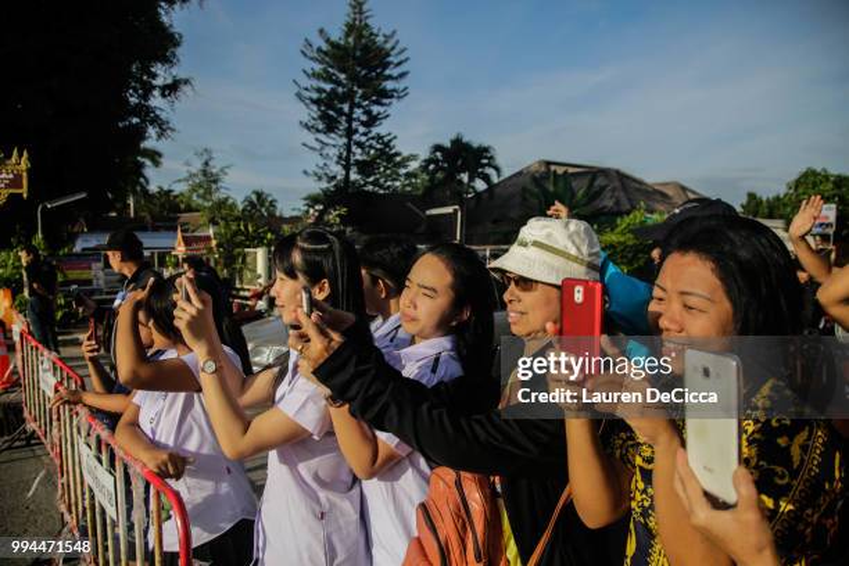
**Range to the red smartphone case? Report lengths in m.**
1.07 metres

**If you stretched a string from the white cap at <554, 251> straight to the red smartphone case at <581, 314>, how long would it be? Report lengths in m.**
0.54 metres

